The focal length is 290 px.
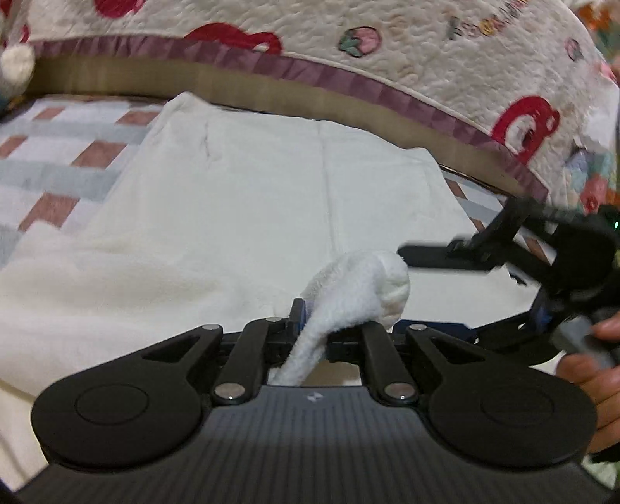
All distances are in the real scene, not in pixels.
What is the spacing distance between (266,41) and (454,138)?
0.436 metres

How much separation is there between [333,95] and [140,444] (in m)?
0.570

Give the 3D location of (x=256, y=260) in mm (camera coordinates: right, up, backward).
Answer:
(-54, -23, -278)

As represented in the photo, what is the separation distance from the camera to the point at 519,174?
1.975ft

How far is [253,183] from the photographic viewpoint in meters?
0.362

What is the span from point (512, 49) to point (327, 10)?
0.393 metres

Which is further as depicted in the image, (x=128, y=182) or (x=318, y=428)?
(x=128, y=182)

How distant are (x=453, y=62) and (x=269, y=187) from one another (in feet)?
1.445

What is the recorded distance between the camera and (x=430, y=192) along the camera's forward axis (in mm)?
451

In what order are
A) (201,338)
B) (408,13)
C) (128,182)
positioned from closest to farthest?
(201,338) → (128,182) → (408,13)

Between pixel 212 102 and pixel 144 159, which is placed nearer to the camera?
pixel 144 159

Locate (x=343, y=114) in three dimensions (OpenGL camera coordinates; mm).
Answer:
(61, 241, -538)

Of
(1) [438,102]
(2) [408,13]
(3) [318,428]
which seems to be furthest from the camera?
(1) [438,102]

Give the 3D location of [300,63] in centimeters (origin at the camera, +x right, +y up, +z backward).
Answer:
(-2.3, 31.7, -46.4)

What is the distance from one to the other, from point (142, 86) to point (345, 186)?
469mm

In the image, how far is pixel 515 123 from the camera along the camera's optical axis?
50.9 centimetres

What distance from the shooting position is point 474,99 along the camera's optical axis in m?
0.493

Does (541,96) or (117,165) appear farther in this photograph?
(541,96)

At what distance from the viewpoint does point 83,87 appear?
1.450ft

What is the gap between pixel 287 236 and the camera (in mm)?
312

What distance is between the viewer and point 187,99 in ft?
1.431

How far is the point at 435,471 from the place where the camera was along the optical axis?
0.035m

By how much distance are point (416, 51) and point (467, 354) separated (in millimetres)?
551
